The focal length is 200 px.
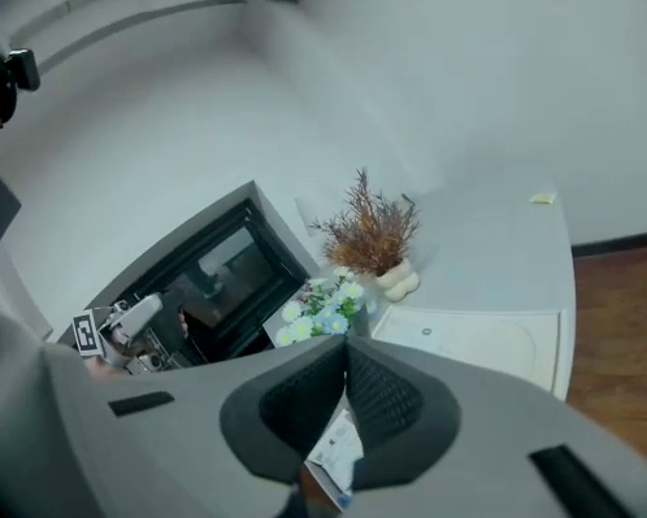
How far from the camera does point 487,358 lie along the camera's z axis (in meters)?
0.146

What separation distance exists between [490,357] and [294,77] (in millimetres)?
1570

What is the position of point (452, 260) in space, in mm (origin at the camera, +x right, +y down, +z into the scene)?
(310, 8, 413)

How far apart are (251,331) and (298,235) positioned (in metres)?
0.989

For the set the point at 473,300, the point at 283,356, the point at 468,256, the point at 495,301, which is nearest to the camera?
the point at 283,356

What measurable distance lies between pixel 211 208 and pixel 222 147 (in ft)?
1.104

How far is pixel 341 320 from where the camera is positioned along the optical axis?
0.943ft

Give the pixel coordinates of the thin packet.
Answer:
[335,457]

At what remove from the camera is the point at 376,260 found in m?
0.388

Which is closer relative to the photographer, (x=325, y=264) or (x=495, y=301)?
(x=495, y=301)

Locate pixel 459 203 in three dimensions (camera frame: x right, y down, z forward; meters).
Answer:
(0.509, -0.204, 0.615)

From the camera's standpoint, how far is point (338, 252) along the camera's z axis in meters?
0.421

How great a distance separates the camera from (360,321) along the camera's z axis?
0.309 m

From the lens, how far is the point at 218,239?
112.5cm

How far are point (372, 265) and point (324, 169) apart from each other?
3.022 ft

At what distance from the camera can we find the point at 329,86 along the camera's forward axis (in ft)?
2.886

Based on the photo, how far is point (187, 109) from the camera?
31.83 inches

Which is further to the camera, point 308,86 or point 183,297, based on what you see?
point 308,86
